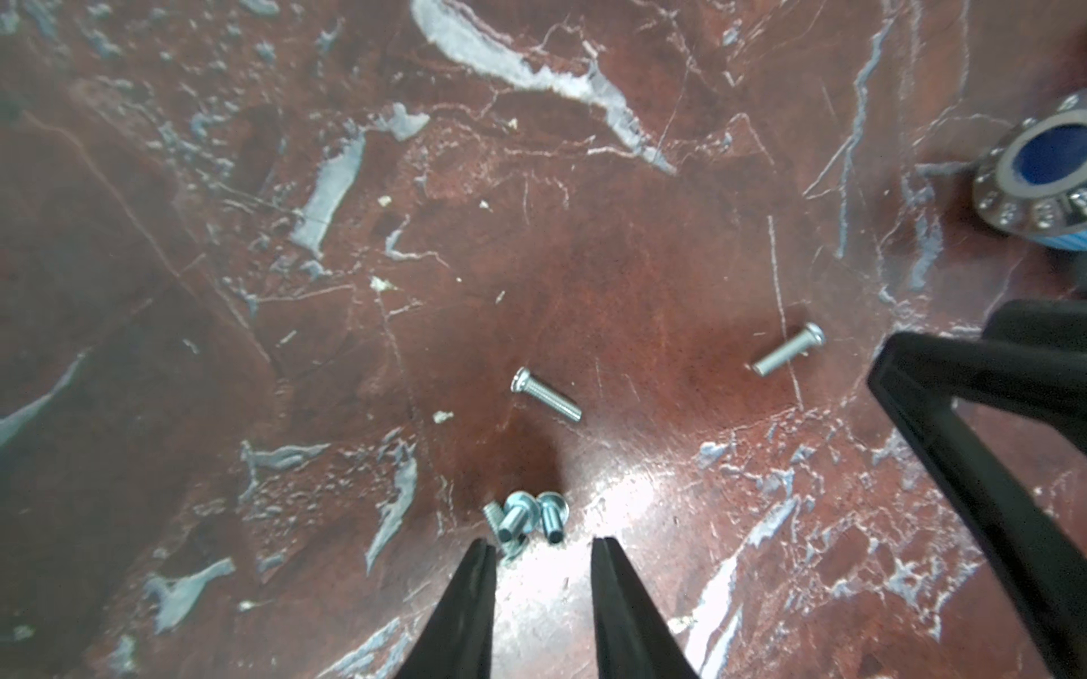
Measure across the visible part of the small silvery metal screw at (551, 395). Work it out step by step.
Physical size ≈ 2.2 cm
Edge pixels: (514, 377), (580, 409)
Size in pixels = √((580 - 514)² + (409 - 377)²) = 73 px
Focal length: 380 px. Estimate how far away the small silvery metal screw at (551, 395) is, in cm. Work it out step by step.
Distance from the camera = focal length · physical size / size in pixels = 380 · 2.2 / 73 = 11.5 cm
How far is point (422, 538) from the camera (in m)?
0.114
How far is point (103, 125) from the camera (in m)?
0.099
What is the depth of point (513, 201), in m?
0.113
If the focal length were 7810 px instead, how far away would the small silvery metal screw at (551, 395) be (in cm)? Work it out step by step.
Distance from the camera = focal length · physical size / size in pixels = 7810 · 2.2 / 73 = 235.4 cm
